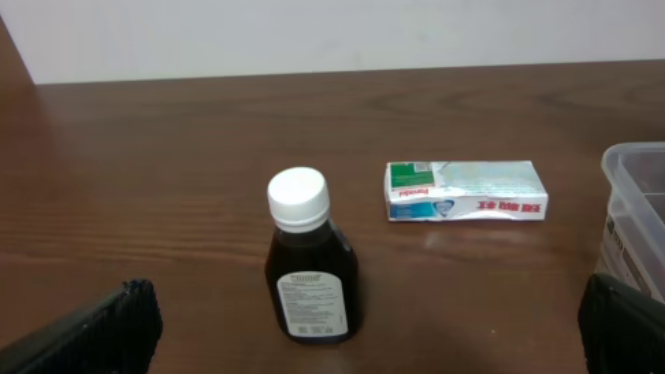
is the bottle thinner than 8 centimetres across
Yes
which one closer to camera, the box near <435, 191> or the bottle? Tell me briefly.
Depth-wise, of the box near <435, 191> and the bottle, the nearer is the bottle.
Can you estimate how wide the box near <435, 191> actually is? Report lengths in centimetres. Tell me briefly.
The width of the box near <435, 191> is 4.6 centimetres.
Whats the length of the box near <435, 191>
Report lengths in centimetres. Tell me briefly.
The estimate for the length of the box near <435, 191> is 11.9 centimetres.
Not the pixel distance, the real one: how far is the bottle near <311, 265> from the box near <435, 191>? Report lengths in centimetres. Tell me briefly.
Taking depth into account, the bottle near <311, 265> and the box near <435, 191> are 13.5 centimetres apart.
